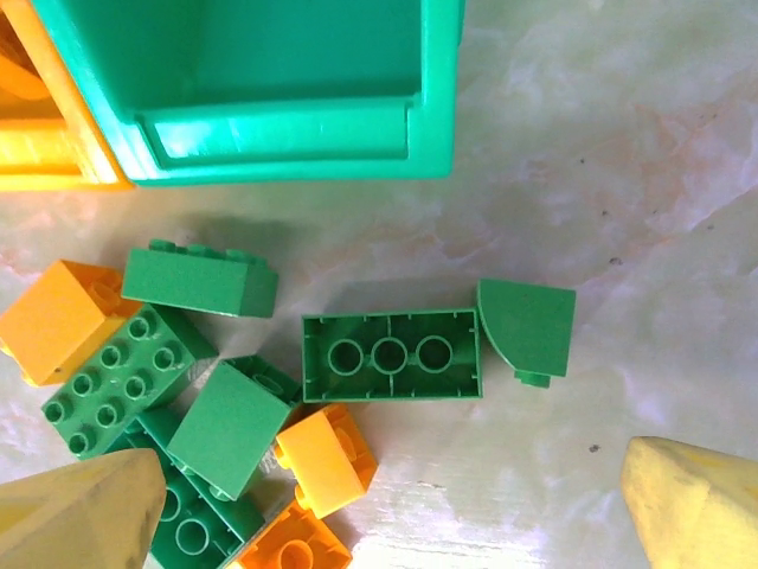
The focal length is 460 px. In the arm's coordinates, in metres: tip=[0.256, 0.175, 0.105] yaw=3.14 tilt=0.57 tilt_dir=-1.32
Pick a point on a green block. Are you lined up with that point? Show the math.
Green block: at (387, 355)
Spot straight below the gripper: (427, 404)
Offset right in the image ≈ -0.013 m
Offset up in the image ≈ 0.020 m
Image right, in the arm's axes = (cos(yaw), sin(yaw)) = (cos(3.14), sin(3.14)) = (-1.000, 0.002)
Image up, in the arm's axes = (-sin(yaw), cos(yaw)) = (-0.002, -1.000)
Move = offset right · image right + offset up · image up = -0.013 · (-1.000, 0.002) + 0.020 · (-0.002, -1.000) = (0.013, -0.020) m
Target = tip + move = (0.256, 0.175) + (0.013, -0.020) = (0.269, 0.155) m
Length of the move = √(0.013² + (-0.020)²) = 0.024 m
Lined up (within 0.02 m)? 0.024 ≥ 0.02, so no
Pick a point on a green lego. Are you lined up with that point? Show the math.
Green lego: at (159, 352)
Spot straight below the gripper: (427, 404)
Offset right in the image ≈ -0.100 m
Offset up in the image ≈ 0.023 m
Image right, in the arm's axes = (cos(yaw), sin(yaw)) = (cos(3.14), sin(3.14)) = (-1.000, 0.002)
Image up, in the arm's axes = (-sin(yaw), cos(yaw)) = (-0.002, -1.000)
Move = offset right · image right + offset up · image up = -0.100 · (-1.000, 0.002) + 0.023 · (-0.002, -1.000) = (0.100, -0.023) m
Target = tip + move = (0.256, 0.175) + (0.100, -0.023) = (0.356, 0.152) m
Length of the move = √(0.100² + (-0.023)²) = 0.103 m
Lined up (within 0.02 m)? 0.103 ≥ 0.02, so no
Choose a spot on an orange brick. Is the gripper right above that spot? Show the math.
Orange brick: at (75, 307)
Spot straight below the gripper: (427, 404)
Offset right in the image ≈ -0.129 m
Offset up in the image ≈ 0.040 m
Image right, in the arm's axes = (cos(yaw), sin(yaw)) = (cos(3.14), sin(3.14)) = (-1.000, 0.002)
Image up, in the arm's axes = (-sin(yaw), cos(yaw)) = (-0.002, -1.000)
Move = offset right · image right + offset up · image up = -0.129 · (-1.000, 0.002) + 0.040 · (-0.002, -1.000) = (0.129, -0.040) m
Target = tip + move = (0.256, 0.175) + (0.129, -0.040) = (0.385, 0.135) m
Length of the move = √(0.129² + (-0.040)²) = 0.135 m
Lined up (within 0.02 m)? 0.135 ≥ 0.02, so no
